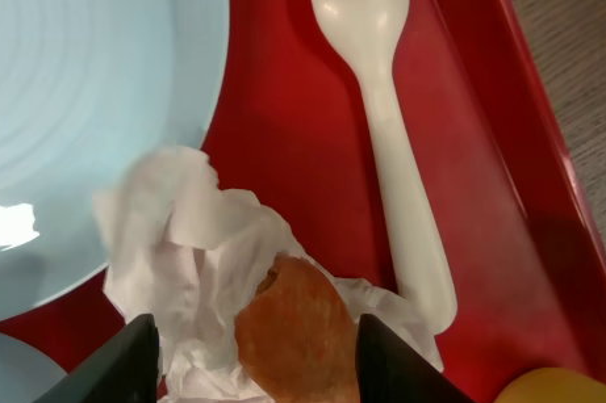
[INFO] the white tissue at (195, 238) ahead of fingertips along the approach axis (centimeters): 2.3
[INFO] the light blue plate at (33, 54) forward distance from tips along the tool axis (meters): 0.065
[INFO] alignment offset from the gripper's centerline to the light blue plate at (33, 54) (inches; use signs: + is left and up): (2.8, 2.0)
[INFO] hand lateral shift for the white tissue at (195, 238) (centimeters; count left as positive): 1.6
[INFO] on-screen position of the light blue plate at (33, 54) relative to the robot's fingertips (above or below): above
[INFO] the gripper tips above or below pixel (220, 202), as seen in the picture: below
